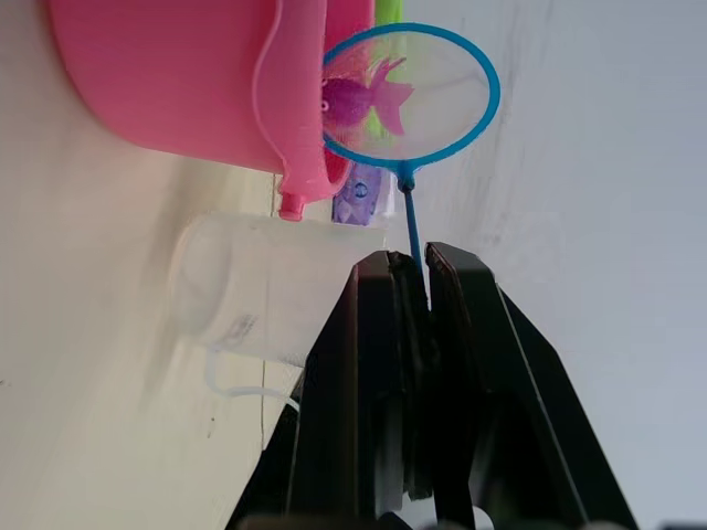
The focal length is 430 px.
Input: Checking: how far is the surface at column 387, row 75 from the surface at column 219, row 242?
1: 60 millimeters
2: 102 millimeters
Output: 2
Input: What distance separates the surface at column 530, row 261 from the surface at column 308, row 93?
1: 2344 millimeters
2: 647 millimeters
3: 993 millimeters
4: 1526 millimeters
Output: 2
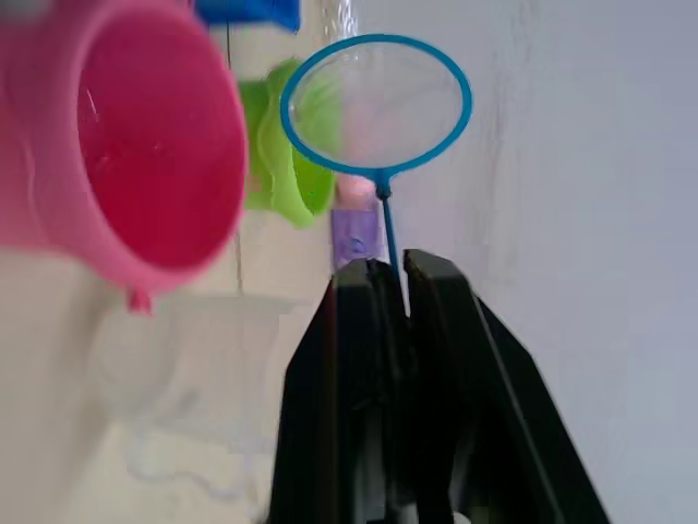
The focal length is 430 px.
Input: Checking: how far is the surface at column 41, row 215 from the surface at column 332, row 261?
1: 442 millimeters
2: 159 millimeters
3: 265 millimeters
Output: 1
Input: What distance separates the surface at column 77, row 32 from the surface at column 545, row 259?
1: 987 millimeters
2: 428 millimeters
3: 650 millimeters
4: 1500 millimeters
Output: 3
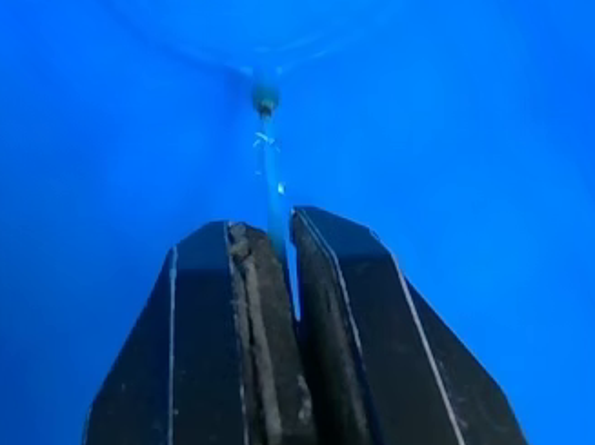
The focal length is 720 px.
Input: Checking: how far is the surface at column 177, row 29 from the surface at column 477, row 226?
1: 72 millimeters
2: 33 millimeters
Output: 1
Input: What distance separates the surface at column 312, row 4 from the surface at column 590, row 331?
1: 26 millimeters
2: 87 millimeters
3: 48 millimeters
4: 14 millimeters
Output: 2
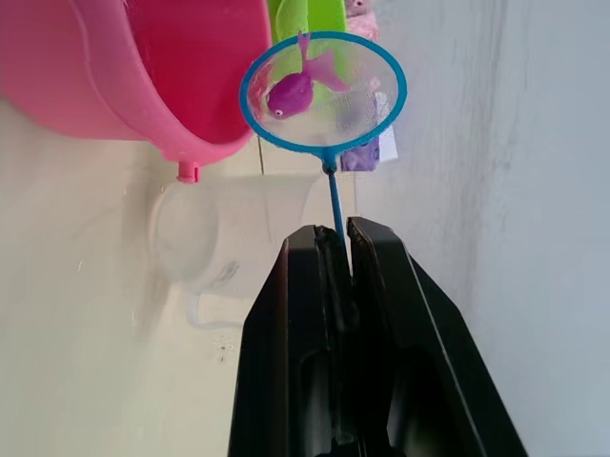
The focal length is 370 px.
Input: Checking: how far is the surface at column 494, row 327 from the surface at column 311, row 258?
1: 426 millimeters
2: 825 millimeters
3: 1596 millimeters
4: 220 millimeters
Output: 2
Input: What distance separates the surface at column 430, row 85 from the surface at column 394, row 172?
1: 286 millimeters
2: 164 millimeters
Output: 2
